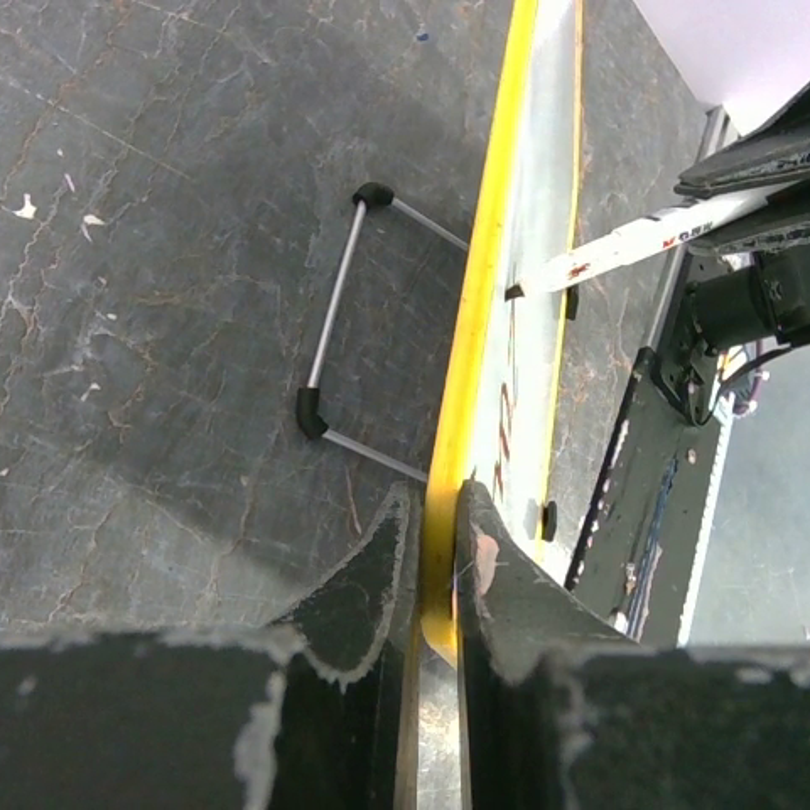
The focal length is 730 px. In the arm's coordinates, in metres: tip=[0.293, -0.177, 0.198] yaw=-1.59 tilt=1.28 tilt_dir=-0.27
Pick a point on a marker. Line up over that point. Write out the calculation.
Marker: at (672, 226)
Going straight down, the gripper lands at: (139, 568)
Gap right in the image ≈ 0.056 m
Gap up in the image ≈ 0.072 m
Image right, in the arm's axes = (cos(yaw), sin(yaw)) = (cos(-1.59), sin(-1.59)) = (-0.019, -1.000)
Image up, in the arm's axes = (-sin(yaw), cos(yaw)) = (1.000, -0.019)
Move = gap right × image right + gap up × image up = 0.056 × (-0.019, -1.000) + 0.072 × (1.000, -0.019) = (0.071, -0.057) m
New position = tip + move = (0.293, -0.177) + (0.071, -0.057) = (0.364, -0.234) m
Distance to move = √(0.071² + (-0.057)²) = 0.091 m
Lined up before moving (within 0.02 m)? 0.091 ≥ 0.02, so no
